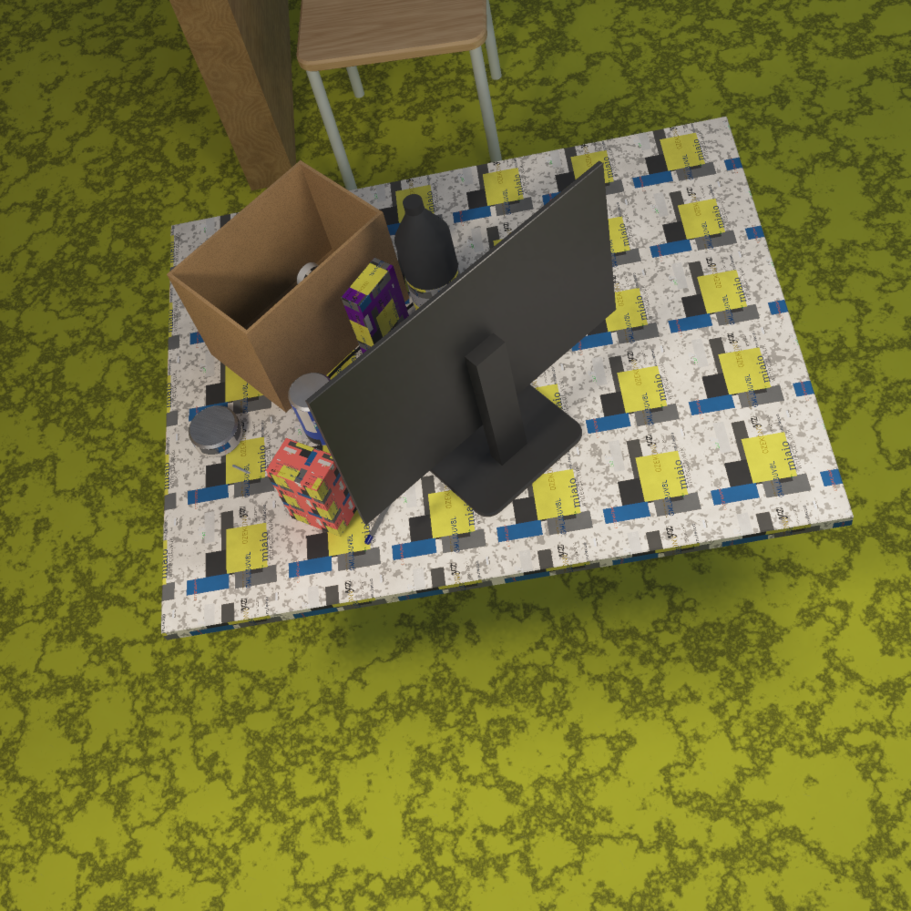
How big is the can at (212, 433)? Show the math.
True size ≈ 8.3 cm
Edges: (193, 445), (237, 418)
Apparent size = √((237 - 193)² + (445 - 418)²) = 52 px
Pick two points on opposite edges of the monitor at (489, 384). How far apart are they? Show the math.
True size ≈ 52.4 cm
Edges: (351, 497), (613, 284)
Apparent size = √((613 - 351)² + (497 - 284)²) = 338 px
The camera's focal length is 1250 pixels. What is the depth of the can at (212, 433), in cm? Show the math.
Depth = focal length · true size / apparent size = 1250 · 8.3 / 52 = 199.5 cm
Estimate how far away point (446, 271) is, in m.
1.959
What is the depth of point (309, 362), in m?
2.063
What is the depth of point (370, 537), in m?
1.931
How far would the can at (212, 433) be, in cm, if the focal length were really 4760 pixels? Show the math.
Depth = focal length · true size / apparent size = 4760 · 8.3 / 52 = 759.8 cm
